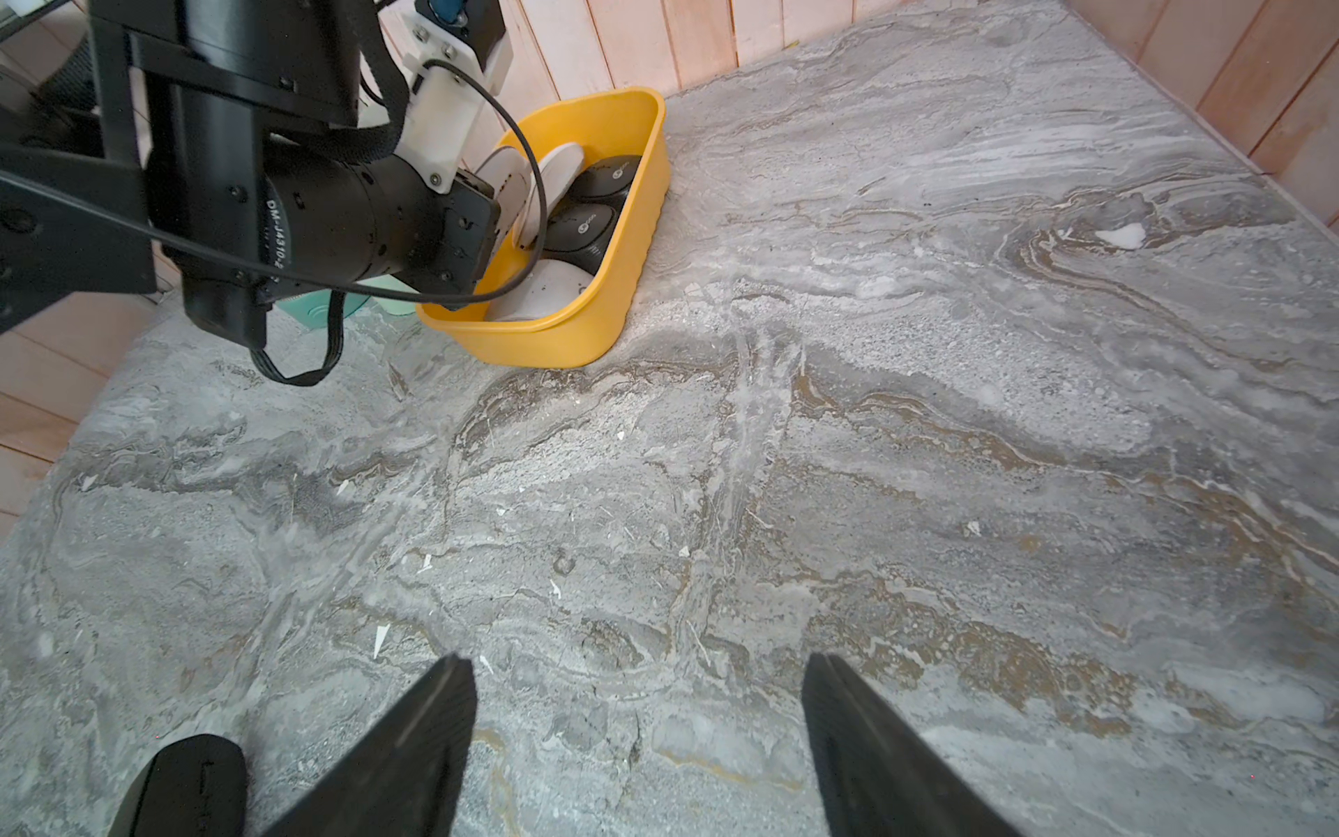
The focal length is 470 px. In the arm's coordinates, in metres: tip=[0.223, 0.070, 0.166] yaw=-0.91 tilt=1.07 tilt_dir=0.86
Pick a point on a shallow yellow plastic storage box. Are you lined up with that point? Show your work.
Shallow yellow plastic storage box: pixel (616, 123)
Going straight down, the gripper lands at: (756, 712)
Error right in the image ≈ -0.064 m
Error up in the image ≈ 0.422 m
Image right, in the arm's axes = (cos(yaw), sin(yaw)) = (cos(-0.91), sin(-0.91)) = (0.614, -0.790)
Image up, in the arm's axes = (-sin(yaw), cos(yaw)) = (0.790, 0.614)
Move = error right · image right + error up · image up = -0.064 · (0.614, -0.790) + 0.422 · (0.790, 0.614) = (0.294, 0.310) m
New position = tip + move = (0.223, 0.070) + (0.294, 0.310) = (0.517, 0.380) m
Distance to move = √(0.294² + 0.310²) = 0.427 m
Lined up (within 0.02 m)? 0.427 ≥ 0.02, so no
